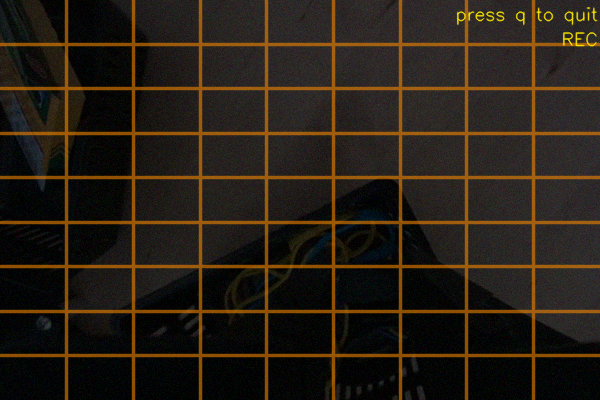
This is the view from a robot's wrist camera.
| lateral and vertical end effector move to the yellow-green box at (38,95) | left 0.143m; up 0.047m |
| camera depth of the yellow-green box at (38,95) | 0.159m |
